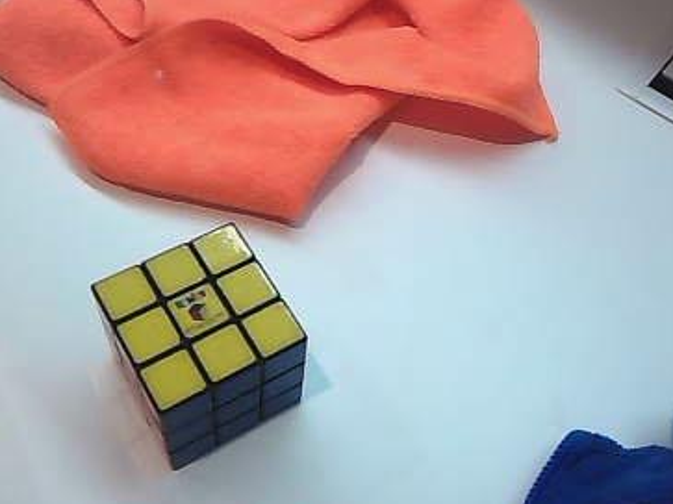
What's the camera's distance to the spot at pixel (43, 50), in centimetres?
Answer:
41.2
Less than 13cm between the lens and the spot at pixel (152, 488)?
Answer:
No.
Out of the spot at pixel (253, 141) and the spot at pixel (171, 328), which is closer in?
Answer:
spot at pixel (171, 328)
